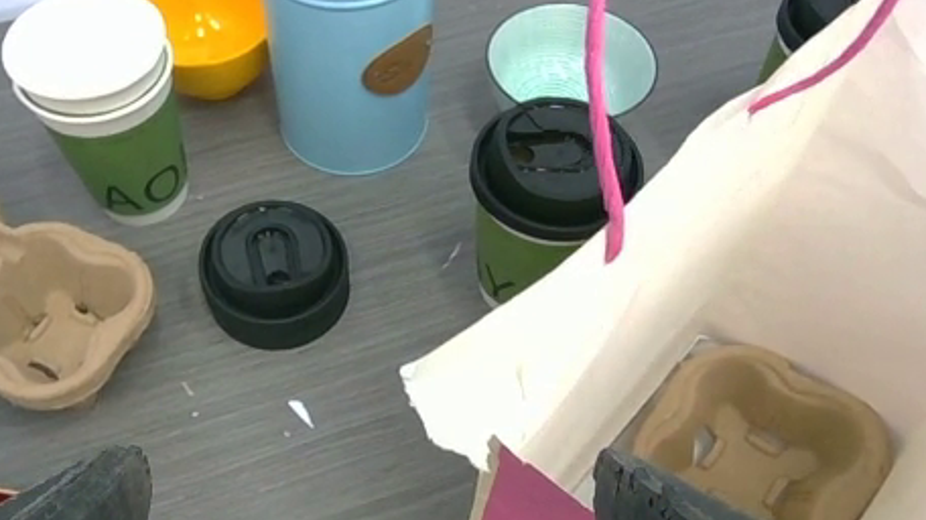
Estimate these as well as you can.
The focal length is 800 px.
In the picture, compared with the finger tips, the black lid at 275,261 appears higher.
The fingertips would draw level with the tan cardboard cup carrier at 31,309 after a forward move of 10in.
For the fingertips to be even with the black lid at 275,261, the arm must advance 10in.
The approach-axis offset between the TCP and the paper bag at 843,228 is 6in.
